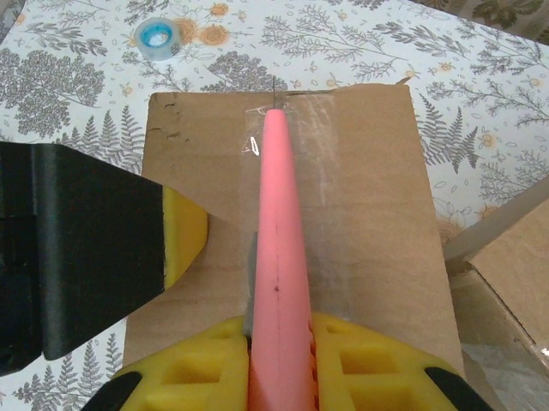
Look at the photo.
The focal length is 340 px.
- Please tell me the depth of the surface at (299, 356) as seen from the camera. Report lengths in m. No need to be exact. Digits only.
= 0.07
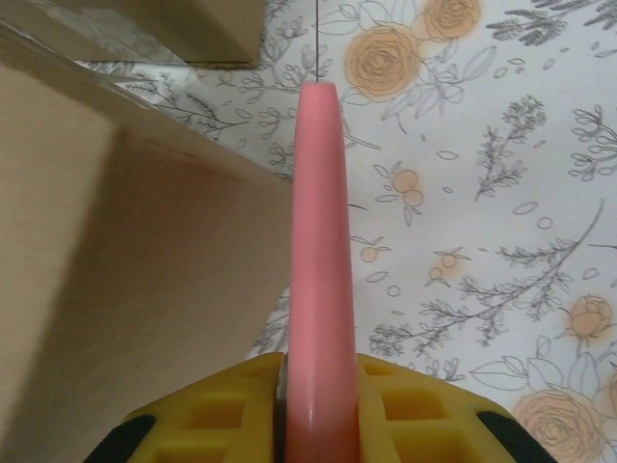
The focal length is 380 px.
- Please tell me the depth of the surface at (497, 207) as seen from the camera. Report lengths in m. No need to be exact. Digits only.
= 0.18
